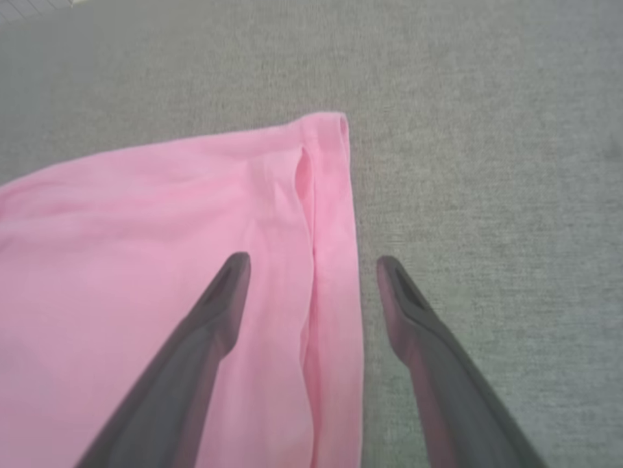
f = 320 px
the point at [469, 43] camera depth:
16.4 cm
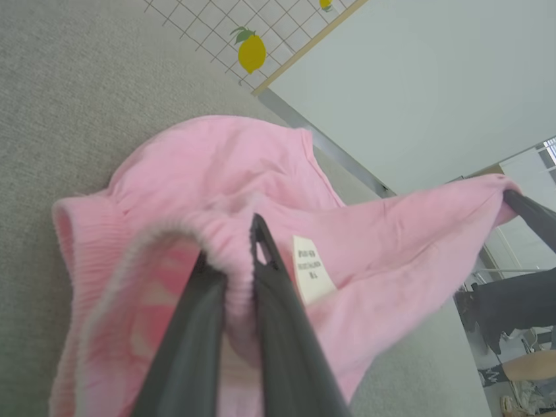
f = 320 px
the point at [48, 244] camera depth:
12.6 cm
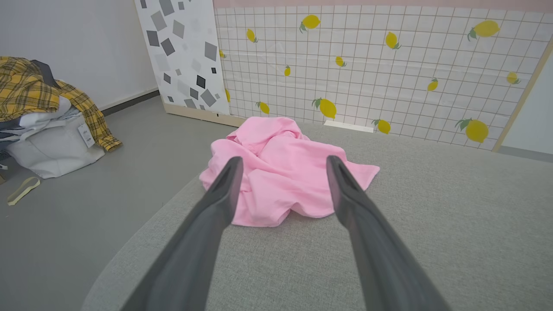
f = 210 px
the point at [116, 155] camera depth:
107.5 cm
